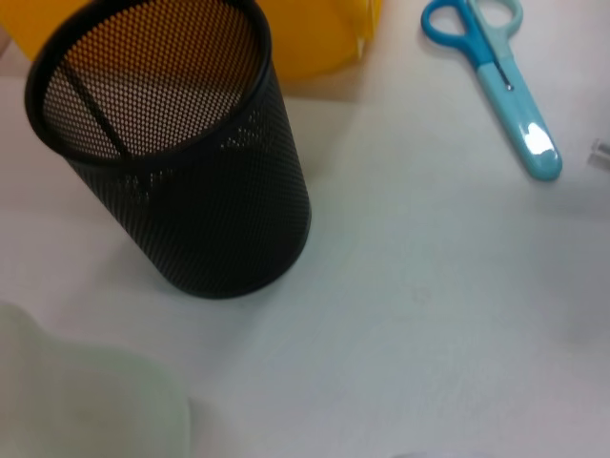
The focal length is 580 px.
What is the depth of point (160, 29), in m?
0.22
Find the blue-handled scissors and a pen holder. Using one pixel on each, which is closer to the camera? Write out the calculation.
Blue-handled scissors: at (483, 43), depth: about 30.0 cm
Pen holder: at (153, 94), depth: about 24.0 cm
Compare the depths: 24.0 < 30.0
Answer: pen holder
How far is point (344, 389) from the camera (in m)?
0.23
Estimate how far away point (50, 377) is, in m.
0.21
